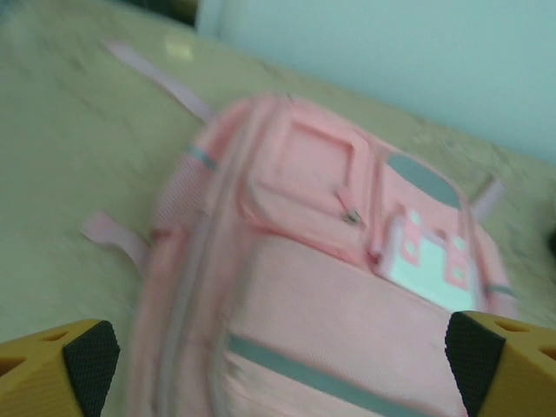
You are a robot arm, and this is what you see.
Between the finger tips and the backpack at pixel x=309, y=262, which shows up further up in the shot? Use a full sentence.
In the shot, the backpack at pixel x=309, y=262 appears further up.
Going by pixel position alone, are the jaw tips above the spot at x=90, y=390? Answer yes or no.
Yes.
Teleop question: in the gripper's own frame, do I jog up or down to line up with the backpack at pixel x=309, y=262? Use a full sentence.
In the gripper frame, the vertical direction toward the backpack at pixel x=309, y=262 is down.
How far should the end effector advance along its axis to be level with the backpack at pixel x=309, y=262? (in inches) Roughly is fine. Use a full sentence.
In the gripper's forward direction, the gap from the tips to the backpack at pixel x=309, y=262 measures 6 in.
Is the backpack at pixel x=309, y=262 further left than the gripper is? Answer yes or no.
No.
